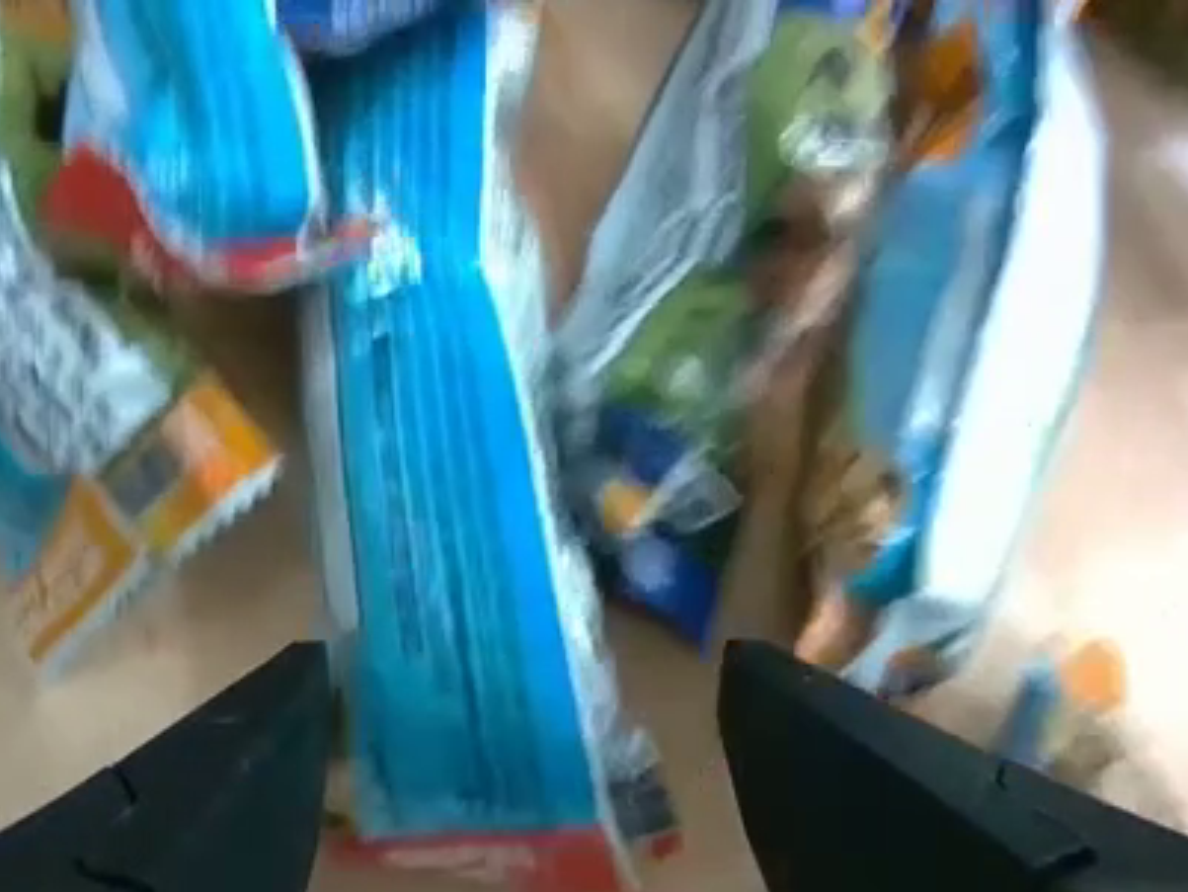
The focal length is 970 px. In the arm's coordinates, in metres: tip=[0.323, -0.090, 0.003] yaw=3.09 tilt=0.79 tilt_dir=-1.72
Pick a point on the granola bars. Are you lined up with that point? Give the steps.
Granola bars: pixel (460, 472)
Going straight down, the gripper lands at: (549, 691)
Error right in the image ≈ -0.012 m
Error up in the image ≈ 0.018 m
Image right, in the arm's axes = (cos(yaw), sin(yaw)) = (cos(3.09), sin(3.09)) = (-0.999, 0.052)
Image up, in the arm's axes = (-sin(yaw), cos(yaw)) = (-0.052, -0.999)
Move = error right × image right + error up × image up = -0.012 × (-0.999, 0.052) + 0.018 × (-0.052, -0.999) = (0.011, -0.019) m
Target = tip + move = (0.323, -0.090) + (0.011, -0.019) = (0.334, -0.109) m
Distance to move = √(0.011² + (-0.019)²) = 0.022 m
Lined up (within 0.02 m)? 0.022 ≥ 0.02, so no
